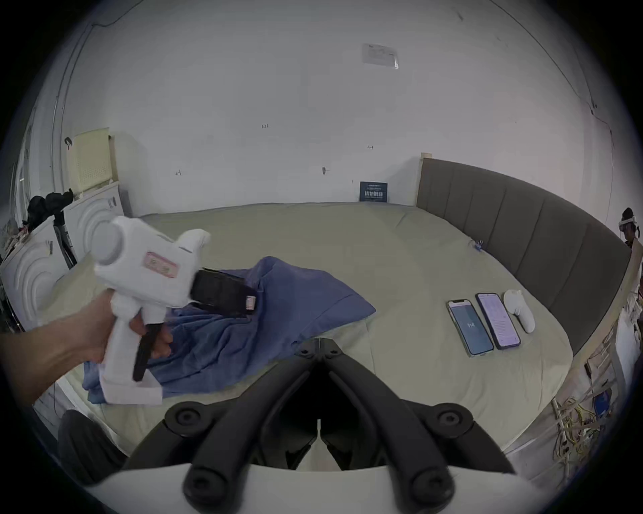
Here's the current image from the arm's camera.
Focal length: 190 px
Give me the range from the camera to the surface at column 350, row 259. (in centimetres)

The distance between the lens and the surface at column 350, row 259 is 52.3 cm.

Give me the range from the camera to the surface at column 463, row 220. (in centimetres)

The distance between the lens and the surface at column 463, row 220 is 62.8 cm.

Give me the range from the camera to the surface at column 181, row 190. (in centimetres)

The distance between the lens and the surface at column 181, row 190 is 102.7 cm.

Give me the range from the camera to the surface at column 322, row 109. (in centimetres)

The distance between the lens and the surface at column 322, row 109 is 85.3 cm.

